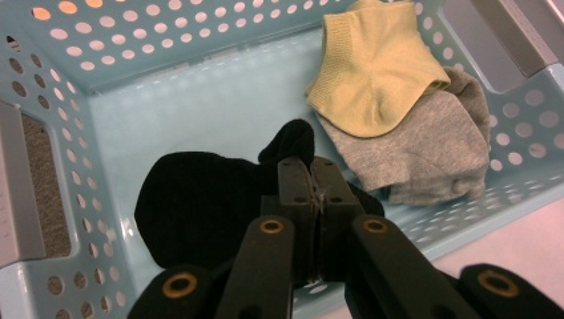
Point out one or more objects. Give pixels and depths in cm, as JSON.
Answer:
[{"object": "black sock", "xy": [201, 202], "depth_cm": 17.3}, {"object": "blue basket", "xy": [100, 87], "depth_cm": 22.6}]

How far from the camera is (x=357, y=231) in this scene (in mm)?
70

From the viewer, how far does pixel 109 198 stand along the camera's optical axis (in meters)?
0.201

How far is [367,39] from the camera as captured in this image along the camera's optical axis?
7.94 inches

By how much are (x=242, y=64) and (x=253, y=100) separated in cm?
3.5

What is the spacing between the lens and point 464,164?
0.184 metres

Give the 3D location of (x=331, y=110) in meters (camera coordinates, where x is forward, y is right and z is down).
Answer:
(0.204, 0.035, -0.035)

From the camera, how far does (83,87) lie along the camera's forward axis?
0.219 meters

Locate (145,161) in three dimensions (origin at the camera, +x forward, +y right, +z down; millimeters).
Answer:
(214, -101, 1)

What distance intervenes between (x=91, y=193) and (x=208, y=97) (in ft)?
0.352

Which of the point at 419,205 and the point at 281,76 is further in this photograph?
the point at 281,76

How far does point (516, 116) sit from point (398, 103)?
77 mm

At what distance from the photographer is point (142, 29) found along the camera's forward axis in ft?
0.660

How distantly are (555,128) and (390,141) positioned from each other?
0.306ft

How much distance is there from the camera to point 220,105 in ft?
0.761

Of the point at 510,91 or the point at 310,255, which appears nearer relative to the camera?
the point at 310,255

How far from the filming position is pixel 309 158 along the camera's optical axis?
123 mm

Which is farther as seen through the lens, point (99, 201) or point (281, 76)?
point (281, 76)
